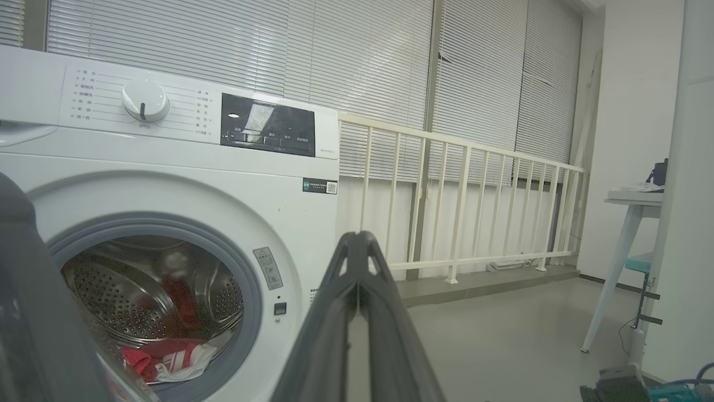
The white railing at (474,212) is how far from pixel (535,195)?
Answer: 0.79 m.
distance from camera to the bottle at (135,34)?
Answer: There isn't a bottle in this view.
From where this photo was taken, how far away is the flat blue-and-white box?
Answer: I can't see the flat blue-and-white box here.
Can you see a pale table? Yes or no?
Answer: Yes.
